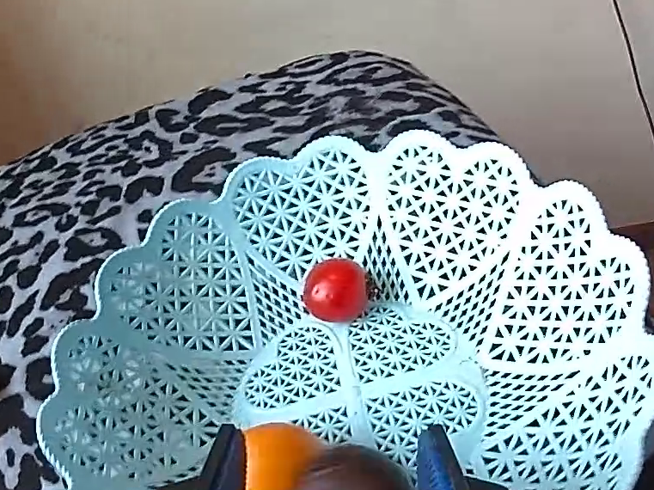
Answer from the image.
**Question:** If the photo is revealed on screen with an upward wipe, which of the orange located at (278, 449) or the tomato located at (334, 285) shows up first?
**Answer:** The orange

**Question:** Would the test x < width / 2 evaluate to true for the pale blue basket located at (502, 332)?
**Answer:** No

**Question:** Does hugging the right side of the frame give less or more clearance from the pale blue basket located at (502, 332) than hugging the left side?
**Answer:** Less

